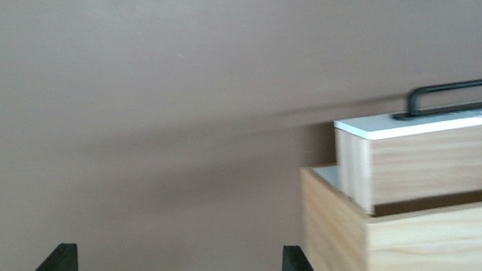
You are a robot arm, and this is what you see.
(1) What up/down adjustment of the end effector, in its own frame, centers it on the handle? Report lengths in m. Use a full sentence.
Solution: Measured in the wrist cam image, the handle's vertical distance from the end effector's aim line is 0.050 m up.
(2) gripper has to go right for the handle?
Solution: Yes
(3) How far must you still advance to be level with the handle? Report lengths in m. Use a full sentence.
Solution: For the fingertips to be even with the handle, the arm must advance 0.258 m.
